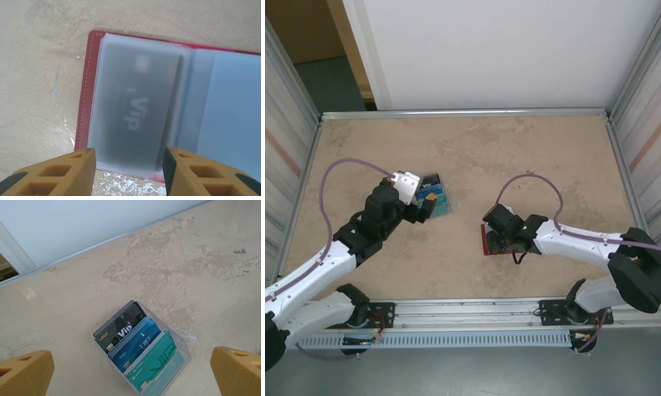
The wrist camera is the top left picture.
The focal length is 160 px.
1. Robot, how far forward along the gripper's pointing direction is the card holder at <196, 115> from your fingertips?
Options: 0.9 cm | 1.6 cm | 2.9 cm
2.9 cm
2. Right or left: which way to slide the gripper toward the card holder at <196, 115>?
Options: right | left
right
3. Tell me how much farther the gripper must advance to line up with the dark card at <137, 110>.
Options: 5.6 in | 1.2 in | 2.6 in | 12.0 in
1.2 in
